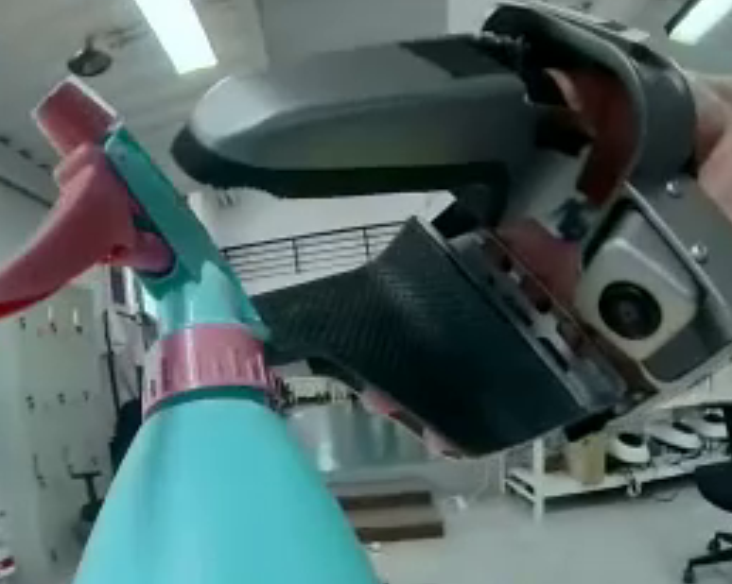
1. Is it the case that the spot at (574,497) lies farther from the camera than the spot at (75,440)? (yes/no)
Yes.
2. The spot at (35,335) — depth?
Somewhere near 188 cm.
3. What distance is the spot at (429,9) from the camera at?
Roughly 224 cm from the viewpoint.
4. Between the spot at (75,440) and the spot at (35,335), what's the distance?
It's about 70 cm.
